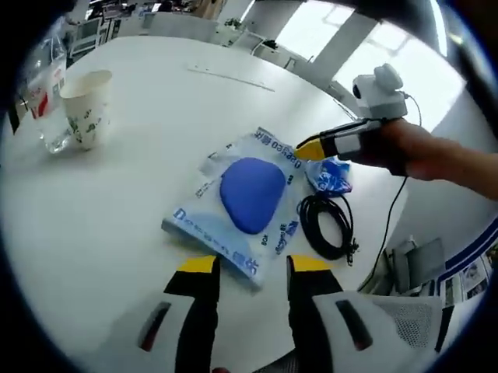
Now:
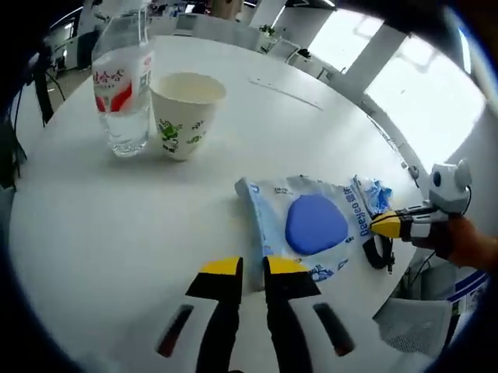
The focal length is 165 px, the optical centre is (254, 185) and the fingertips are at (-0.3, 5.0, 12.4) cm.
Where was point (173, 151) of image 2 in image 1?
[81, 141]
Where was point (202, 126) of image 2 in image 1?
[93, 114]
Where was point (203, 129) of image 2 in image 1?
[96, 116]
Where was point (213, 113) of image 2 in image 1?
[98, 101]
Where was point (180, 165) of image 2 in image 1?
[89, 153]
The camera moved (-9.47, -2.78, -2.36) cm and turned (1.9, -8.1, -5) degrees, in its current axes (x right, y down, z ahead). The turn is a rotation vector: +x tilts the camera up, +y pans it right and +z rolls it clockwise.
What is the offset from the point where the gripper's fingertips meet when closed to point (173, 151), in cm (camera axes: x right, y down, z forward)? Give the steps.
Match in image 1: (81, 141)
Lens distortion: too large to triangulate
Depth by eye: about 15.5 cm
Right of the camera: about -8.4 cm
Down from the camera: about -3.6 cm
From the fingertips = (right, down, depth) - fingertips = (-8.4, -3.6, 15.5) - (-0.3, 5.0, 12.4) = (-8.1, -8.6, 3.1) cm
Between the fingers? no
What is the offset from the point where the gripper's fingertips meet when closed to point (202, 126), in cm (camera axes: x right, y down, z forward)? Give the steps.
Match in image 1: (93, 114)
Lens distortion: too large to triangulate
Depth by eye: about 13.9 cm
Right of the camera: about -4.7 cm
Down from the camera: about -5.5 cm
From the fingertips = (right, down, depth) - fingertips = (-4.7, -5.5, 13.9) - (-0.3, 5.0, 12.4) = (-4.4, -10.5, 1.5) cm
Between the fingers? no
